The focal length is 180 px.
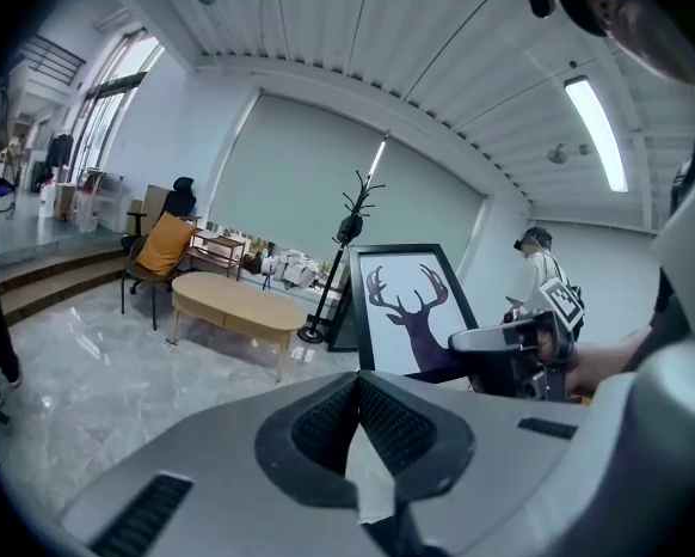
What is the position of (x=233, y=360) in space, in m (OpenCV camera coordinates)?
(-0.840, 0.597, 1.141)

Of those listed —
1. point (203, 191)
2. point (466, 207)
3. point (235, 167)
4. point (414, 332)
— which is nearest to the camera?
point (414, 332)

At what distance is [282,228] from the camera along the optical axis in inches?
80.78

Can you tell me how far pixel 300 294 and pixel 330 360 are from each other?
0.831 metres

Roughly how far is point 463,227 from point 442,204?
490 millimetres

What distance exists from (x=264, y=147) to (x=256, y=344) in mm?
2187

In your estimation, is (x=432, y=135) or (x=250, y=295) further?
(x=432, y=135)

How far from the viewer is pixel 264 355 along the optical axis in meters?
1.335

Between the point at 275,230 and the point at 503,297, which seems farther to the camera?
the point at 503,297

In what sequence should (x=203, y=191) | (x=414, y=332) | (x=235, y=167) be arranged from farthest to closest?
(x=235, y=167), (x=203, y=191), (x=414, y=332)

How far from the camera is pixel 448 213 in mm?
2190

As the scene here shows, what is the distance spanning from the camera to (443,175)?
2062 mm

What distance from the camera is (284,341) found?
1056 mm

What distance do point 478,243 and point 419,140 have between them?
158.8 centimetres

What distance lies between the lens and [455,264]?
2.384 meters

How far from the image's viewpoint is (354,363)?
1.662m

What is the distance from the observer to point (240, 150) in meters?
1.760

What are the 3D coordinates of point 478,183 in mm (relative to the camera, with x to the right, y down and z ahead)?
(1843, -1361, 2035)

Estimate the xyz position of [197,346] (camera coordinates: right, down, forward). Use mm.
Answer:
(-1118, 498, 1084)

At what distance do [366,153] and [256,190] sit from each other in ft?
4.567

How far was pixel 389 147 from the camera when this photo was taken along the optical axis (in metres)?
1.926

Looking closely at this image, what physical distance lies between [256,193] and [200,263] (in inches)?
41.77
